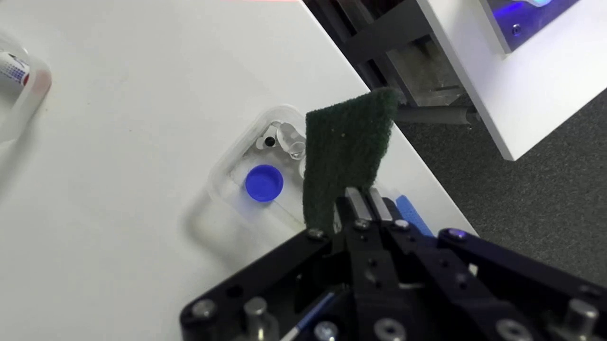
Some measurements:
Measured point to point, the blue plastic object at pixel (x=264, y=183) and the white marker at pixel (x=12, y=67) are 0.239 m apart.
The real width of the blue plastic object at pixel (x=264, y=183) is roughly 0.039 m.
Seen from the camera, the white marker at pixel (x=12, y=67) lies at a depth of 0.298 m.
